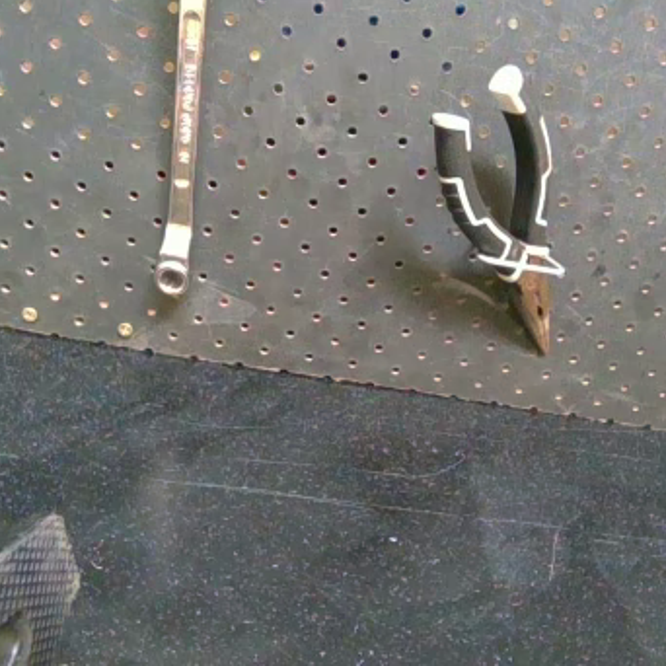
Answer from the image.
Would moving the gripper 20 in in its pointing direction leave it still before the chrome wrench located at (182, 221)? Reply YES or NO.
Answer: NO
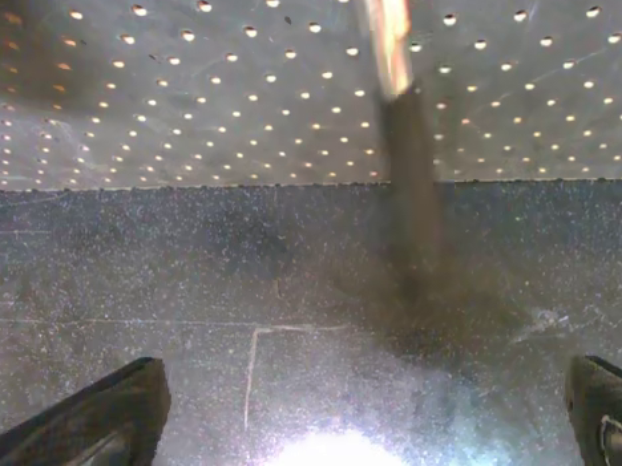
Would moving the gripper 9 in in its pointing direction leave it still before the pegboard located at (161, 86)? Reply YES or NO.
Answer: NO
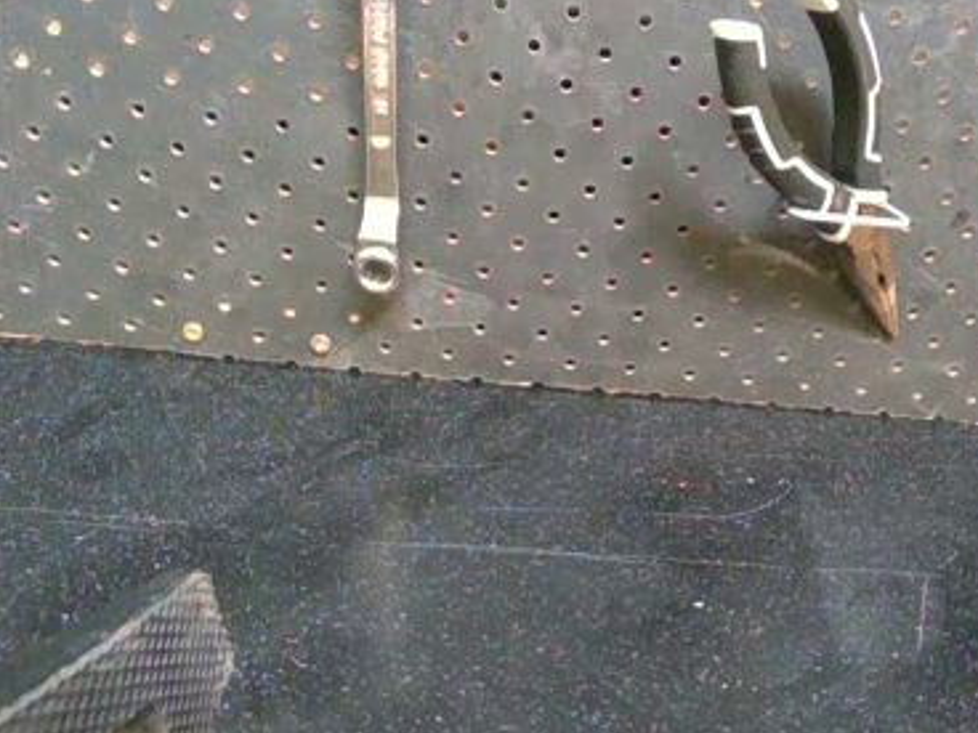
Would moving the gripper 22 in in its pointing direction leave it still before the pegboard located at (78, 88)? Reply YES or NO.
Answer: NO
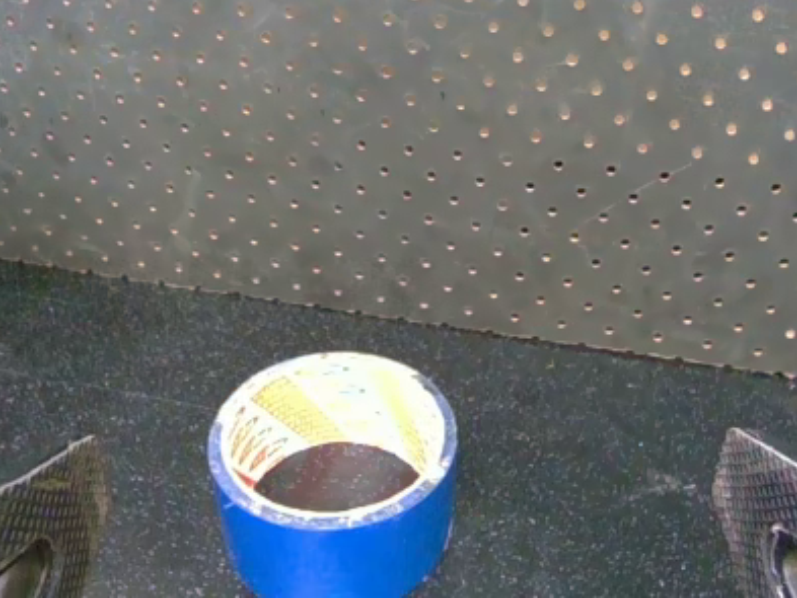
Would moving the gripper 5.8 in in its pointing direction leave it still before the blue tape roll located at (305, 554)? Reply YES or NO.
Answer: NO
